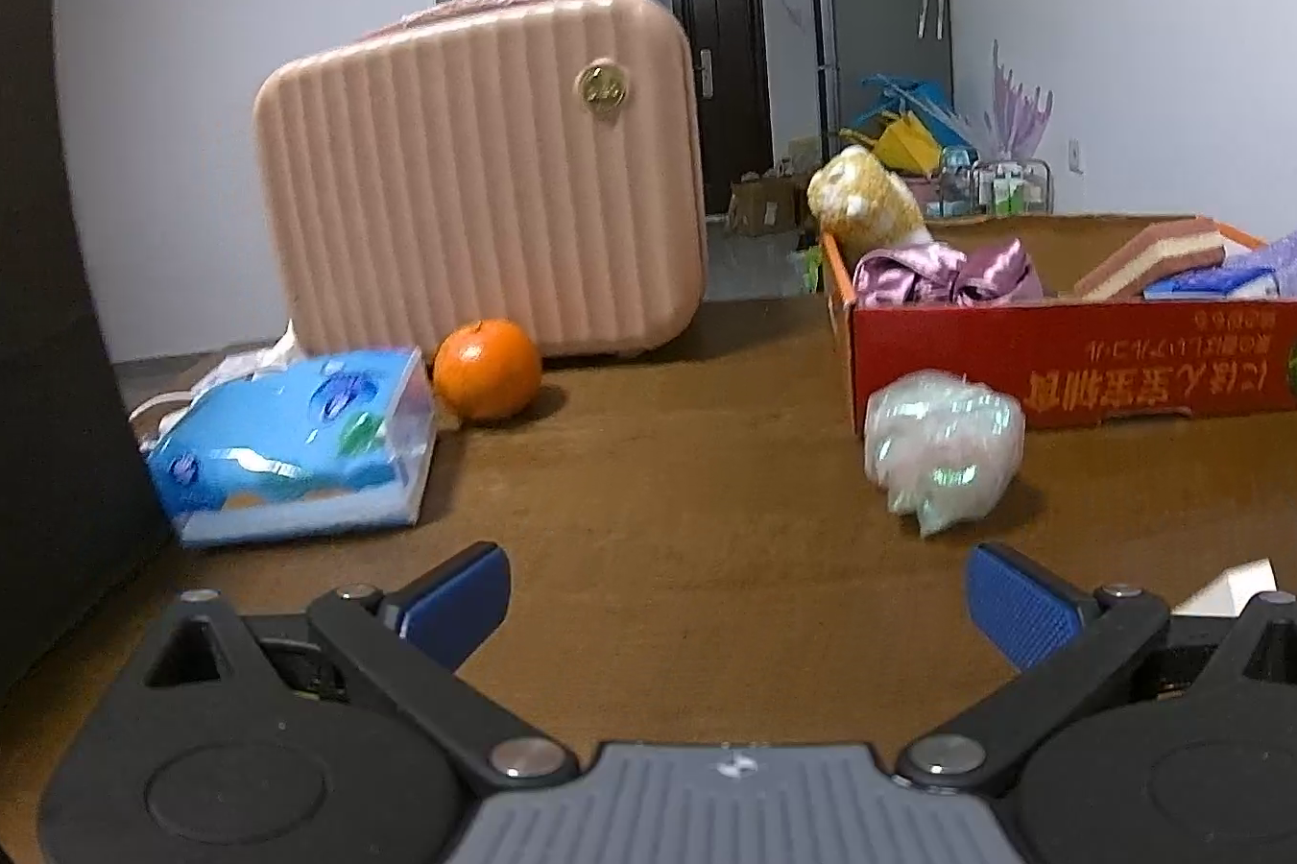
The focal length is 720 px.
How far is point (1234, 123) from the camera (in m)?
1.002
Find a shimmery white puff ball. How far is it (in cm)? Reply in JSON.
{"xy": [942, 450], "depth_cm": 25.2}
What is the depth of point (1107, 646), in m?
0.079
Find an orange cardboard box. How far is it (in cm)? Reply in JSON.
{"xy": [1110, 364], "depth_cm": 32.4}
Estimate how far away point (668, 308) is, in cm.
44.6
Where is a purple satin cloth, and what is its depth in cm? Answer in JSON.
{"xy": [947, 273], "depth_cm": 37.8}
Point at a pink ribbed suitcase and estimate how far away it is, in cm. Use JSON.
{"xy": [481, 181], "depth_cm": 40.8}
